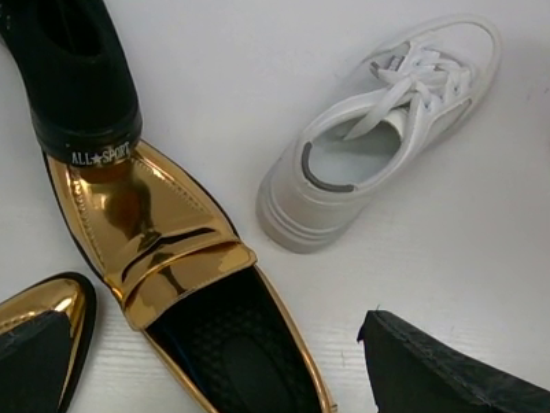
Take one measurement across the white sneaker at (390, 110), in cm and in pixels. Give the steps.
Physical span ≈ 23.9 cm
Endpoints: (263, 229), (488, 21)
Span in the image = sqrt((488 - 263)^2 + (229 - 21)^2) = 306 px
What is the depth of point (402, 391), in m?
0.118
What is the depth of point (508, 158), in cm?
43.0
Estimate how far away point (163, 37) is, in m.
0.425
